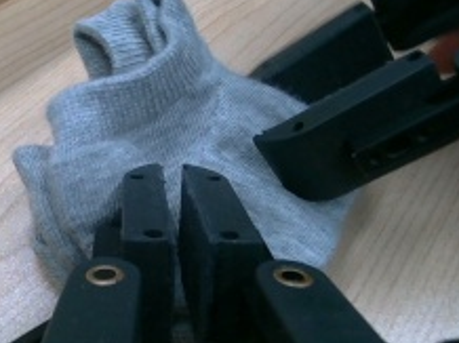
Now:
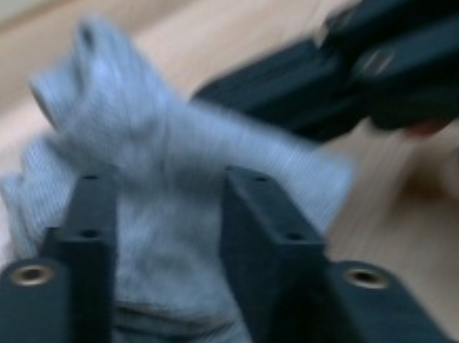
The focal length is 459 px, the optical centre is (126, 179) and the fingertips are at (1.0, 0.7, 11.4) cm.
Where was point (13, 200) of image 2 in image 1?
[34, 178]
